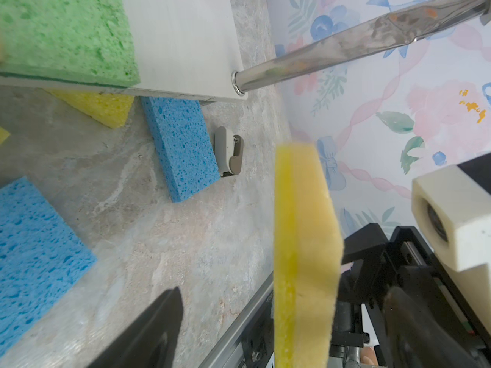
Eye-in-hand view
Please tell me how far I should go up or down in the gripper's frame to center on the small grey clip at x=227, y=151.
Down: 2.8 in
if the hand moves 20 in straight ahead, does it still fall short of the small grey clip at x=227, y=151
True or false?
False
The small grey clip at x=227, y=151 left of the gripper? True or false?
True
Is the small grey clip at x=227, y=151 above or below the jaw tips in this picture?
Above
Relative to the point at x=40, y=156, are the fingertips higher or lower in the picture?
Lower
